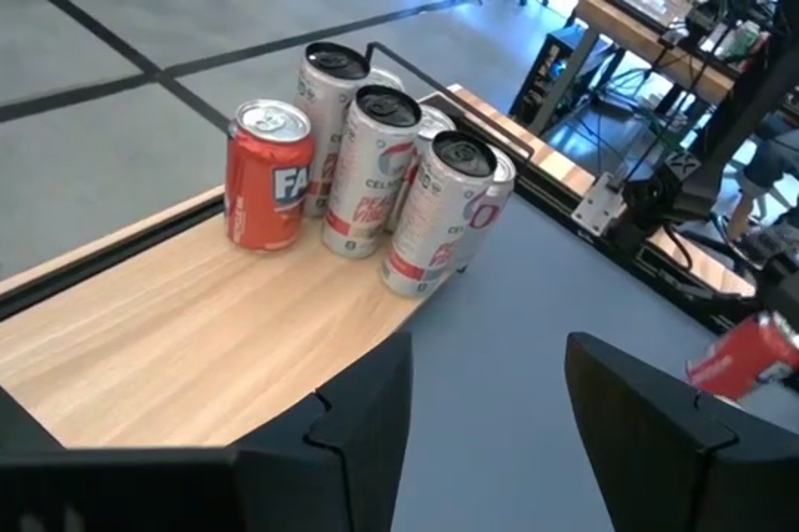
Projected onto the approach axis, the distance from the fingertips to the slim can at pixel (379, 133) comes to 295mm.
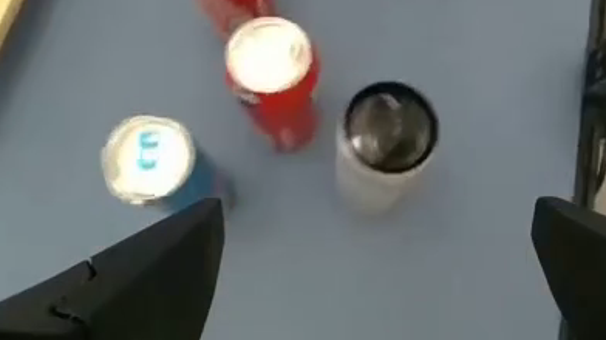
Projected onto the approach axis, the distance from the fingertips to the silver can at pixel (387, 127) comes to 172mm.
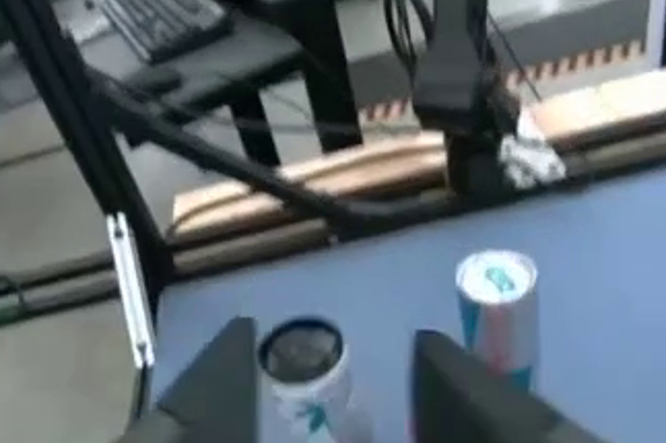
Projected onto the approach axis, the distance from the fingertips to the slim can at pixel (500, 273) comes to 317mm.
